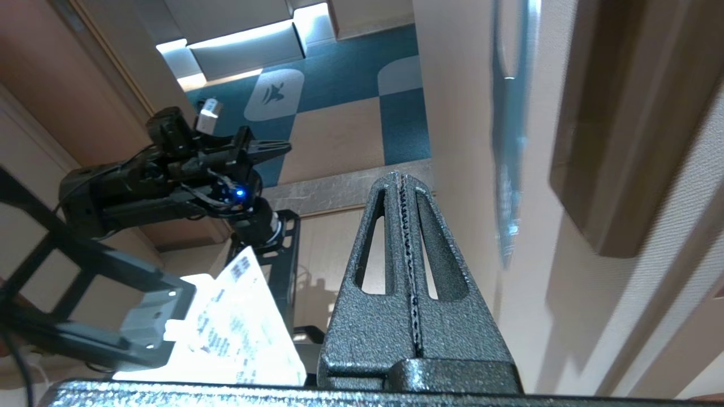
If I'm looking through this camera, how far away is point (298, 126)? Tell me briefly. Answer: 218 centimetres, roughly.
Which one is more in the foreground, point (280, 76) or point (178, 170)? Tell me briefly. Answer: Point (178, 170) is nearer.
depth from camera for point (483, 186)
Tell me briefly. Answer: 52 centimetres.
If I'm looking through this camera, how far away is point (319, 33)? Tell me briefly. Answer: Maybe 312 centimetres.
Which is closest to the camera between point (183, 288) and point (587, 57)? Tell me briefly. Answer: Should be point (587, 57).
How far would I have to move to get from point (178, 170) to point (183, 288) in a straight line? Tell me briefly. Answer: I'd say 29 centimetres.
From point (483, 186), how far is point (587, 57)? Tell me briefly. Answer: Around 35 centimetres, point to point.
